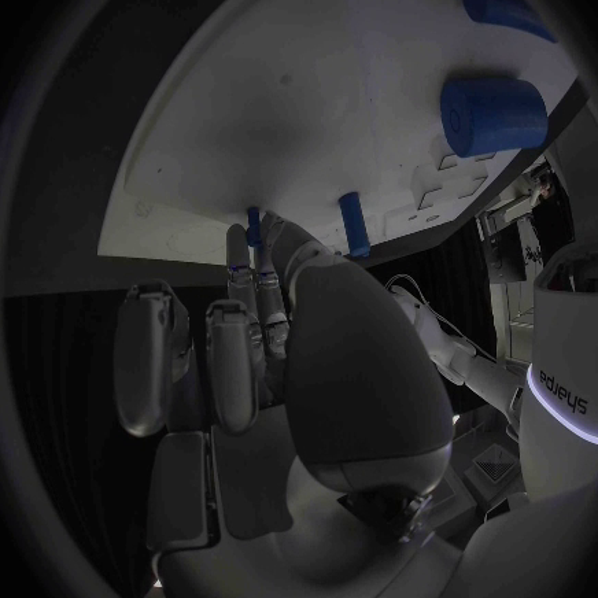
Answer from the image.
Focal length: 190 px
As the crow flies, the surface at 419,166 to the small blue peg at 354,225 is 73 mm.
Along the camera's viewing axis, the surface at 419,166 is 118 mm out.
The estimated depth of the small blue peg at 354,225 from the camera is 134 mm.
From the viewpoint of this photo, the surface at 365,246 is 131 mm away.
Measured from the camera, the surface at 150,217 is 102 mm away.
